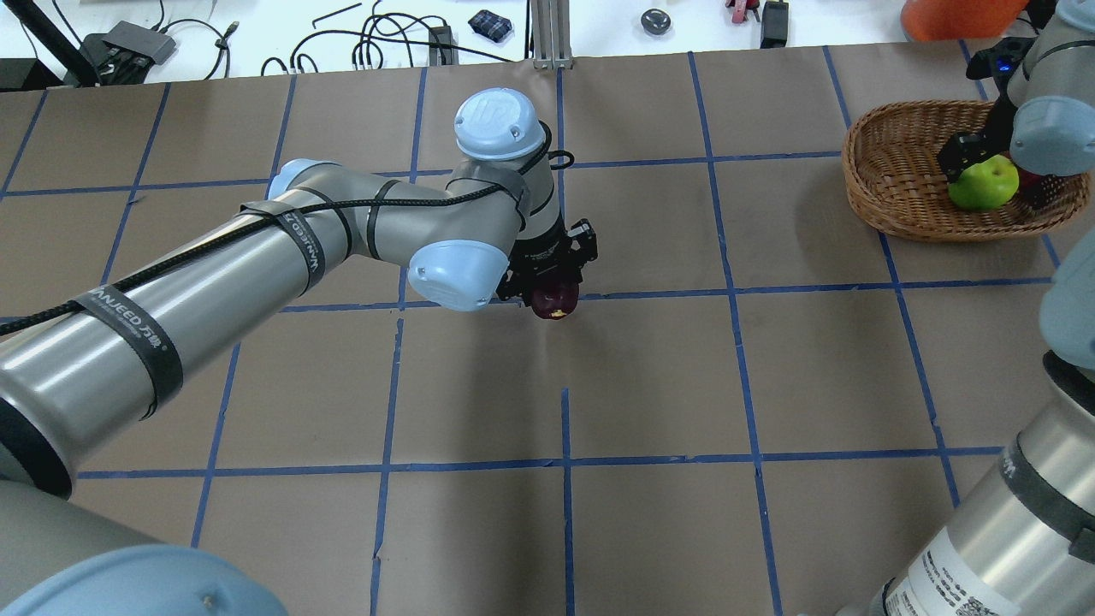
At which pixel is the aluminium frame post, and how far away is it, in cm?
(549, 19), 97.2 cm
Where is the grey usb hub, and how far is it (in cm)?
(155, 47), 122.9 cm
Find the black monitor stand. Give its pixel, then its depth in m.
(43, 28), 1.137 m
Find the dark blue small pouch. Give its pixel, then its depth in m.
(491, 26), 1.208 m
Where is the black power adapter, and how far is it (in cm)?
(773, 30), 115.2 cm
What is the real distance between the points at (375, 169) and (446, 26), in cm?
41.3
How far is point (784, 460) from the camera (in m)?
0.772
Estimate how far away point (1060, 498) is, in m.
0.341
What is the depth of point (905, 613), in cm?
42.7
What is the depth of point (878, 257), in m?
0.884
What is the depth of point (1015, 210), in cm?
88.6
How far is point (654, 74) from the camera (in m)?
1.048
